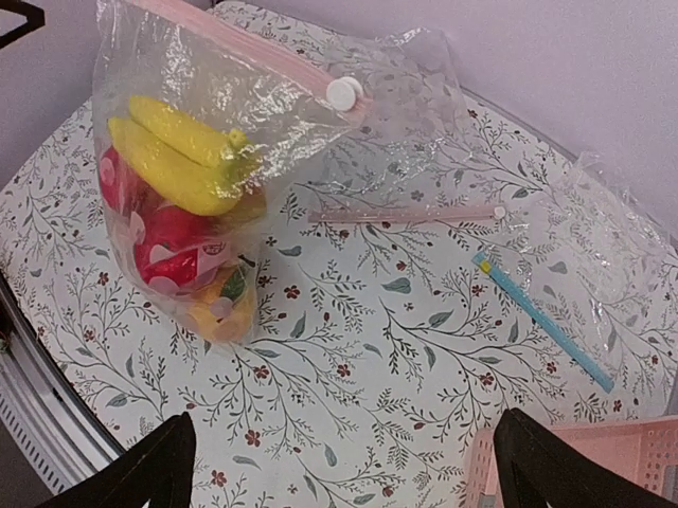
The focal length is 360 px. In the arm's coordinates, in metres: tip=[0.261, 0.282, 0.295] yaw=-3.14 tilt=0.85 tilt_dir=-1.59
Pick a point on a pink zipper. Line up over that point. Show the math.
Pink zipper: pixel (265, 53)
Spot straight below the gripper: (338, 409)
Error right in the picture ≈ -0.040 m
Error up in the picture ≈ 0.188 m
Picture right, in the arm's axes = (cos(yaw), sin(yaw)) = (cos(-3.14), sin(-3.14)) = (-1.000, -0.002)
Picture up, in the arm's axes = (-sin(yaw), cos(yaw)) = (0.002, -1.000)
Move = error right · picture right + error up · picture up = -0.040 · (-1.000, -0.002) + 0.188 · (0.002, -1.000) = (0.040, -0.188) m
New position = tip + move = (0.261, 0.282) + (0.040, -0.188) = (0.301, 0.094) m
Length of the move = √(0.040² + (-0.188)²) = 0.192 m
Lined up before moving (within 0.02 m)? 0.192 ≥ 0.02, so no
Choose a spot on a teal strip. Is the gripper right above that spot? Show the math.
Teal strip: pixel (500, 277)
Spot straight below the gripper: (338, 409)
Error right in the picture ≈ 0.201 m
Error up in the picture ≈ 0.142 m
Picture right, in the arm's axes = (cos(yaw), sin(yaw)) = (cos(-3.14), sin(-3.14)) = (-1.000, -0.002)
Picture up, in the arm's axes = (-sin(yaw), cos(yaw)) = (0.002, -1.000)
Move = error right · picture right + error up · picture up = 0.201 · (-1.000, -0.002) + 0.142 · (0.002, -1.000) = (-0.201, -0.142) m
New position = tip + move = (0.261, 0.282) + (-0.201, -0.142) = (0.060, 0.140) m
Length of the move = √((-0.201)² + (-0.142)²) = 0.246 m
Lined up (within 0.02 m)? 0.246 ≥ 0.02, so no
